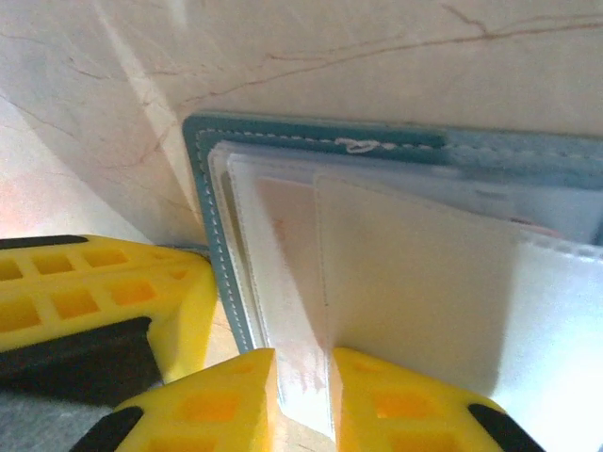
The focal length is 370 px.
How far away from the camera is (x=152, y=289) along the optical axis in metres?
0.091

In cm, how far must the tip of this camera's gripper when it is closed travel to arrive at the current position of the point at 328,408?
2.4

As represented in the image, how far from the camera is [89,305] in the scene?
3.23 inches

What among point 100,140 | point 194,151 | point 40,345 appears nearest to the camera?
point 40,345

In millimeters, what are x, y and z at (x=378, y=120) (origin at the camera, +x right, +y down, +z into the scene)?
(15, -19, 67)

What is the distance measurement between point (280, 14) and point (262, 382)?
6.8cm

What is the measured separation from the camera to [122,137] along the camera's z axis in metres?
0.104

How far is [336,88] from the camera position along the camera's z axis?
67mm

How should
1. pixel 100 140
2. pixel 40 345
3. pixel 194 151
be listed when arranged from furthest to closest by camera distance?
pixel 100 140 → pixel 194 151 → pixel 40 345

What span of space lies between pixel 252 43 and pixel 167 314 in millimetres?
60

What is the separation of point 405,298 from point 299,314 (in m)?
0.029

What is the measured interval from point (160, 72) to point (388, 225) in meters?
0.062

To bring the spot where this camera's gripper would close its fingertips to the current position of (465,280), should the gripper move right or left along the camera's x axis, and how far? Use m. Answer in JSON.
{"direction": "right", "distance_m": 0.029}

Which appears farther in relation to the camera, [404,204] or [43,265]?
[43,265]

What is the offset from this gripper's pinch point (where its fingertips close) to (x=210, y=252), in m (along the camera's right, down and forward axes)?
(-0.026, -0.028, 0.012)

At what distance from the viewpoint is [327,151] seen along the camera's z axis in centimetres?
7.1

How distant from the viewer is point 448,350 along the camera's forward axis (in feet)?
0.252

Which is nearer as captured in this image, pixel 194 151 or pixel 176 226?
pixel 194 151

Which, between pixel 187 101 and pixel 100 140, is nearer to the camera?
pixel 187 101

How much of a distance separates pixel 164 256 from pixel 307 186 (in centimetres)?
5.5

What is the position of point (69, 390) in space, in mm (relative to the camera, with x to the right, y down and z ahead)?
(-42, 30, 67)

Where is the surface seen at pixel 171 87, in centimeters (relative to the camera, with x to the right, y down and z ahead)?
(-2.9, -3.3, 8.5)

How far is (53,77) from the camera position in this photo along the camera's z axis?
4.09 inches

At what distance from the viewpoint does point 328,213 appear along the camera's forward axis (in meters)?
0.074

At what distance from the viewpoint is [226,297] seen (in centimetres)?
11.0

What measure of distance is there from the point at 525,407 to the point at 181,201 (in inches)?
3.83

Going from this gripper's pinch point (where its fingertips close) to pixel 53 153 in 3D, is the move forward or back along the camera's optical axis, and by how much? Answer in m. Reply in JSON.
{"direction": "forward", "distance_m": 0.033}
